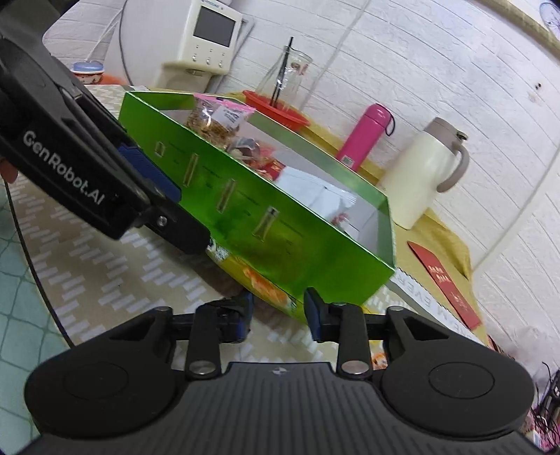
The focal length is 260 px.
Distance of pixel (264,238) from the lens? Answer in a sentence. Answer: Pixel (264,238) has a depth from the camera of 188 mm.
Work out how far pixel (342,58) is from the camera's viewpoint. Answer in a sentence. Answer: Pixel (342,58) sits 585 mm from the camera.
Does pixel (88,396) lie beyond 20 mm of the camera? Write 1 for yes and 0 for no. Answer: 1
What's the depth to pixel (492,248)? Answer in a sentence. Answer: The distance between the lens and pixel (492,248) is 543 mm.
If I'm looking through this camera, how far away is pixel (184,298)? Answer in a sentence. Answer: The estimated depth of pixel (184,298) from the camera is 154 mm.
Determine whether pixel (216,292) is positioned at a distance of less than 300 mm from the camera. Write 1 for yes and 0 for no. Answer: 1
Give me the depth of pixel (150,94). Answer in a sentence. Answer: From the lens, pixel (150,94) is about 222 mm away.
